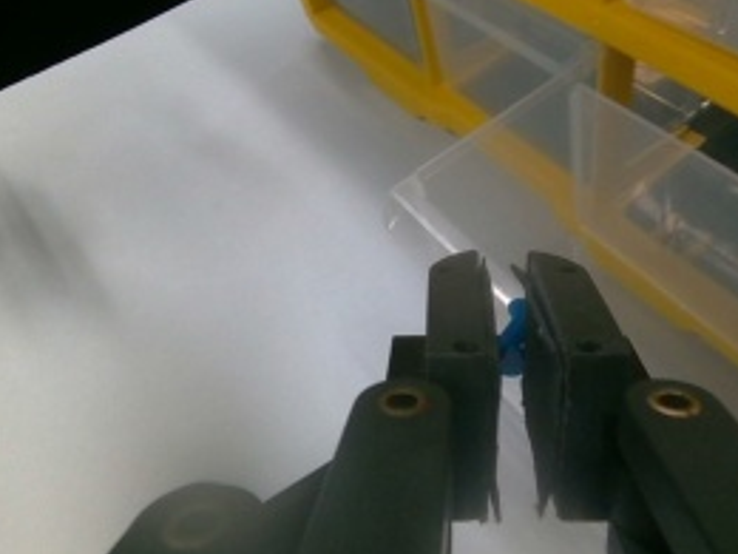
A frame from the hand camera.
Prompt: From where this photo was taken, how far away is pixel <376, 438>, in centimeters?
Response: 6.5 cm

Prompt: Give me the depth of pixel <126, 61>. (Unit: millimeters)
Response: 464 mm

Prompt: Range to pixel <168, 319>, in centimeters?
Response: 31.0 cm

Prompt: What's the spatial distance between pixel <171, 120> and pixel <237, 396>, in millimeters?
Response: 210 mm

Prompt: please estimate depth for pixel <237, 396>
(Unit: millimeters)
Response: 275 mm

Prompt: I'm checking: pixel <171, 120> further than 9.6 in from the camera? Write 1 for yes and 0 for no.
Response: 1

